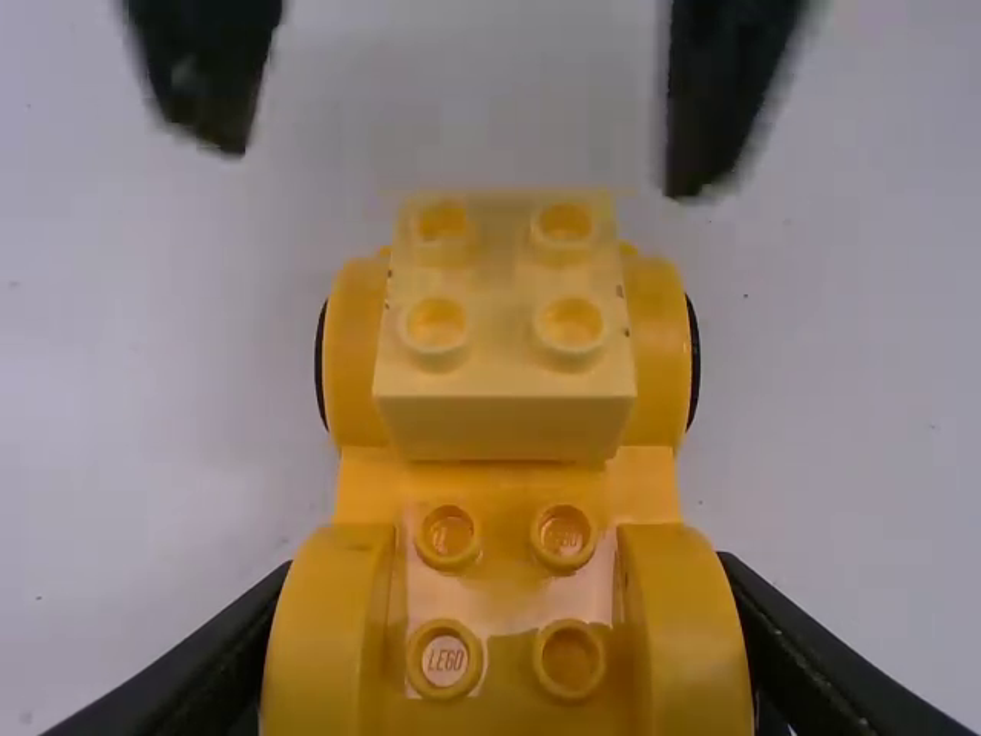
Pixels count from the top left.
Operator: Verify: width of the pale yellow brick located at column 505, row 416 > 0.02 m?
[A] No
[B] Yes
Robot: [B]
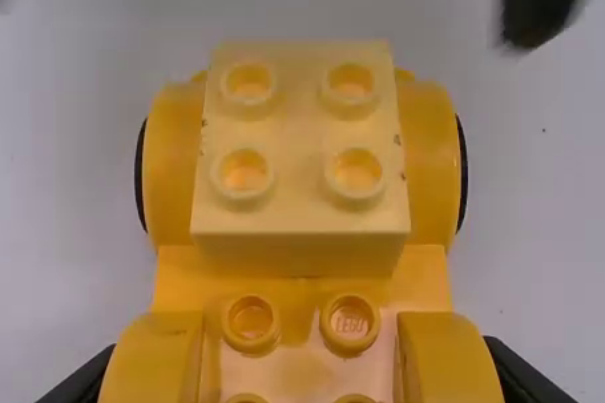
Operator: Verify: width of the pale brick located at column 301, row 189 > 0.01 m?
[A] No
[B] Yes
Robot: [B]
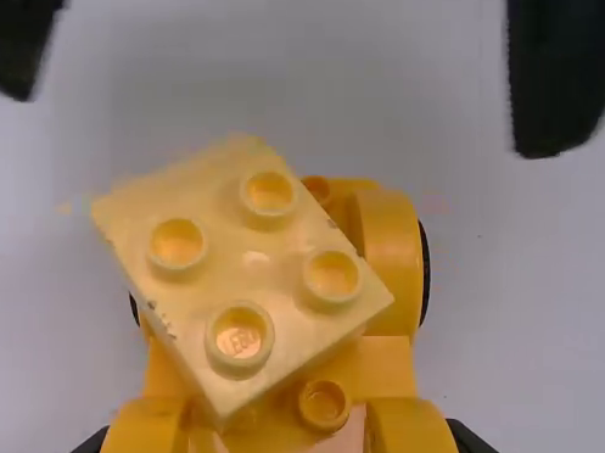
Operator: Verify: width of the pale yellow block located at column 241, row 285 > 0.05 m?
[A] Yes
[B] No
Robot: [B]
